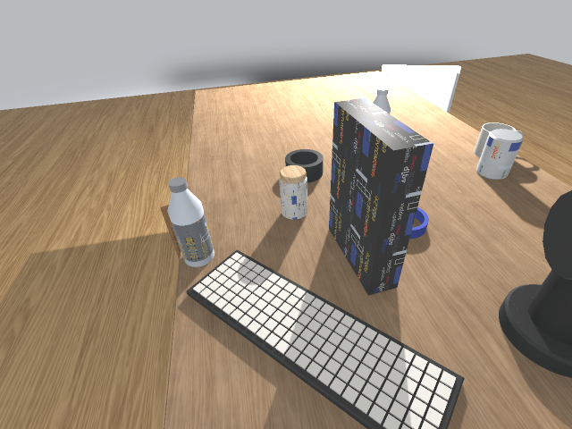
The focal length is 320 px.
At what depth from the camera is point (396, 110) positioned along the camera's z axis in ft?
4.06

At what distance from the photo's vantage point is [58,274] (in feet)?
6.06

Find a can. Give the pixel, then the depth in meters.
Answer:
[499,154], 0.787 meters

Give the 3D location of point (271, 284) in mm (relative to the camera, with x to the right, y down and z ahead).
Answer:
(-26, 125, 574)

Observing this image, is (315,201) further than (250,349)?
Yes

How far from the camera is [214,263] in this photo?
2.119 feet

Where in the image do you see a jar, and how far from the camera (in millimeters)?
(293,192), 688 millimeters

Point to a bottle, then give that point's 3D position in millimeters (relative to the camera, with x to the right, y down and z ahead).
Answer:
(189, 224), at (-172, 18, 575)

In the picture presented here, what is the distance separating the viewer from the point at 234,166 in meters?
0.95

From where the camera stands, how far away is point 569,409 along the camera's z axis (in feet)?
1.35

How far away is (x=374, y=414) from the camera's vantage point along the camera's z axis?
40.3 cm

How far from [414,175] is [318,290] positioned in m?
0.27

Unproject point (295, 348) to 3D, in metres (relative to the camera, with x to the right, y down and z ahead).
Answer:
(0.014, 0.200, 0.481)

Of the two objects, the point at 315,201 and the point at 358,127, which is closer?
the point at 358,127

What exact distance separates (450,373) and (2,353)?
1.89 m

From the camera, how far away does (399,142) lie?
409 mm

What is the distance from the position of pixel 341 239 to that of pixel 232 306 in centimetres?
24.7

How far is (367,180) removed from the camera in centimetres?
47.6

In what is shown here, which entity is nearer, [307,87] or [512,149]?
[512,149]

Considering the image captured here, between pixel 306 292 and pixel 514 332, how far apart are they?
31.5 cm
